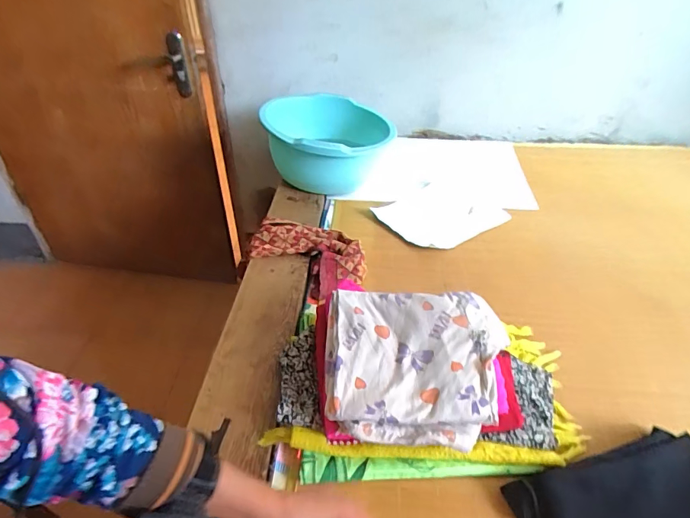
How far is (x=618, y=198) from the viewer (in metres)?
1.135

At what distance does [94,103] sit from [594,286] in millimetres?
1589

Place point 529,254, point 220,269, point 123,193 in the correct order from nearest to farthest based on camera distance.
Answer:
point 529,254 < point 123,193 < point 220,269

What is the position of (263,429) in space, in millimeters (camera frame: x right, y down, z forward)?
(-123, 255, 637)

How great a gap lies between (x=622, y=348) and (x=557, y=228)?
0.374 metres

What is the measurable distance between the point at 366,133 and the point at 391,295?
2.229 feet

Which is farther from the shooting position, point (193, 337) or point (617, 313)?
point (193, 337)

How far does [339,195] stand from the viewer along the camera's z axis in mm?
1151

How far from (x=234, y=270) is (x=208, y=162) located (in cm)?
51.5

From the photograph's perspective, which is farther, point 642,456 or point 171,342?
point 171,342

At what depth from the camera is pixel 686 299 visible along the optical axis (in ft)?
2.857

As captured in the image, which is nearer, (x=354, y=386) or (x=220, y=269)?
(x=354, y=386)

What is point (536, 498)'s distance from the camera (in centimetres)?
56.1

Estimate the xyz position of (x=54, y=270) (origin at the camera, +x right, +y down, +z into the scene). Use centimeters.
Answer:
(-131.5, 5.0, 192.3)

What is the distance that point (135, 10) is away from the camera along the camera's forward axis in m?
1.234

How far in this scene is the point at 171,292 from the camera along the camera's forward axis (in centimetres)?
190.7

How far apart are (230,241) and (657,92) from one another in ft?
5.149

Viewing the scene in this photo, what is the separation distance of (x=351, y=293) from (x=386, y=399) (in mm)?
181

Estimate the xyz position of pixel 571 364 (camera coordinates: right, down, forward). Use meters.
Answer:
(0.410, 0.191, 0.769)

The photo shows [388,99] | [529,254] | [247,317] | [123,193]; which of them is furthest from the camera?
[123,193]

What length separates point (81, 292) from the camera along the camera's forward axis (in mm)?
1910

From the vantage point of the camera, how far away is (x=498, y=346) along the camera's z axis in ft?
2.053

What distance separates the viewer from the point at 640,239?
3.282 ft
